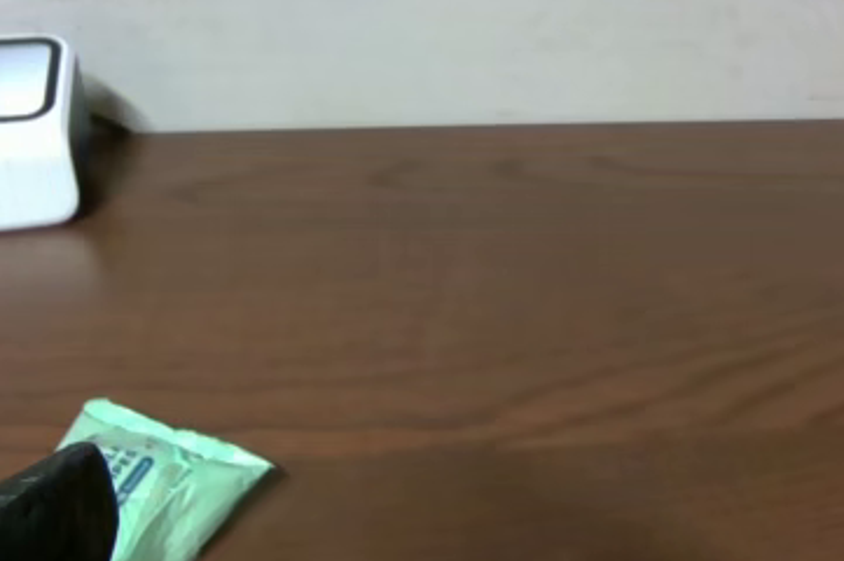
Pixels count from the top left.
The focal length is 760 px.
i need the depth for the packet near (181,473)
270 millimeters.

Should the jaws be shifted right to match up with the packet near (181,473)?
No.

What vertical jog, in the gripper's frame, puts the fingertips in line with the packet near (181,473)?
Down by 118 millimeters.

